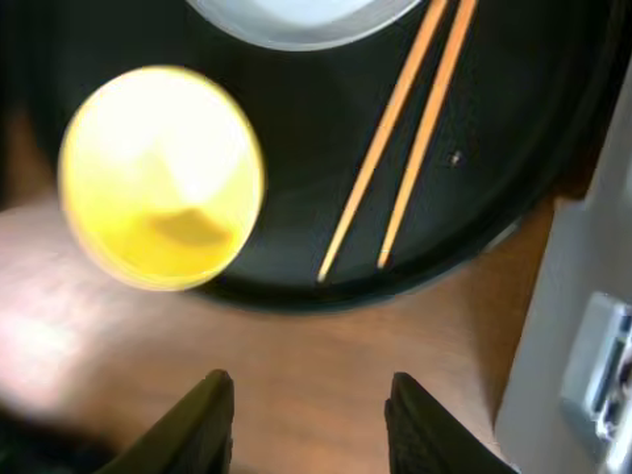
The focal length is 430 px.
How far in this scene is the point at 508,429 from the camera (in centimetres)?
25.4

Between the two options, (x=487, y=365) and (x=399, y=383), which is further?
(x=487, y=365)

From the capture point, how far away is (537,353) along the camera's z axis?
23.8 cm

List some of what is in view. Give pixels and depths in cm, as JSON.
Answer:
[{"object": "thin wooden chopsticks", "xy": [418, 148], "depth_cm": 25.6}]

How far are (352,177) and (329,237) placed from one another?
0.04 meters

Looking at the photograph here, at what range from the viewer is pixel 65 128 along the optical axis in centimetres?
29.1

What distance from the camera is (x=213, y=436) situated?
0.261ft

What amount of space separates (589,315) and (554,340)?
0.101 feet

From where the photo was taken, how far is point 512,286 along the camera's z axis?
0.864ft

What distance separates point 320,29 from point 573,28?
0.14 m

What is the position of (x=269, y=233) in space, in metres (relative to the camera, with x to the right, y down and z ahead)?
(-0.031, -0.002, 0.282)

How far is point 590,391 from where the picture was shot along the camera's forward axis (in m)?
0.19

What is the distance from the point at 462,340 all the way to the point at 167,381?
21.4cm

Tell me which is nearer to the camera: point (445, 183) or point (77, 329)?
point (445, 183)

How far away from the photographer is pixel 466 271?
10.50 inches

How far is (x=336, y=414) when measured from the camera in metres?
0.30

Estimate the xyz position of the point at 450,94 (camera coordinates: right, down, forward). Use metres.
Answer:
(0.078, -0.083, 0.248)

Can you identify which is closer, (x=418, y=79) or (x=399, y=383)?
(x=399, y=383)
